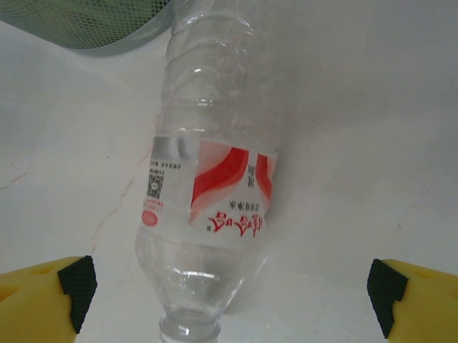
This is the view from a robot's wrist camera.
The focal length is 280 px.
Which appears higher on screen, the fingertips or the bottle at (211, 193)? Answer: In the frame, the bottle at (211, 193) appears higher than the fingertips.
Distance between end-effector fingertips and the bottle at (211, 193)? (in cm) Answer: 3.8 cm, roughly.
